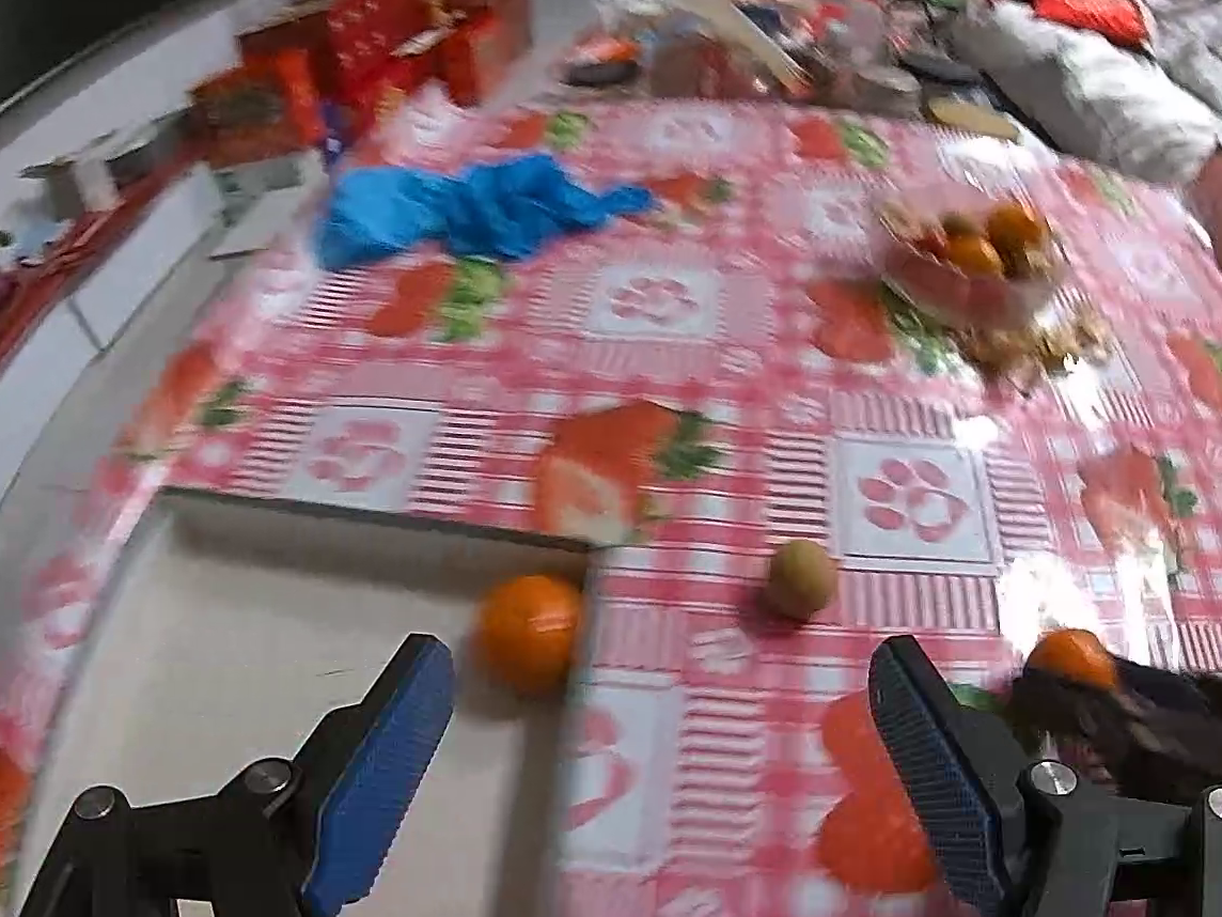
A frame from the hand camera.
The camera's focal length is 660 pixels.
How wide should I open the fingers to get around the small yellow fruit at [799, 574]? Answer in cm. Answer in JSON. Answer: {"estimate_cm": 2.5}
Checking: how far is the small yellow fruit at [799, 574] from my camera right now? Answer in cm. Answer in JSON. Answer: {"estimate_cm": 22.7}
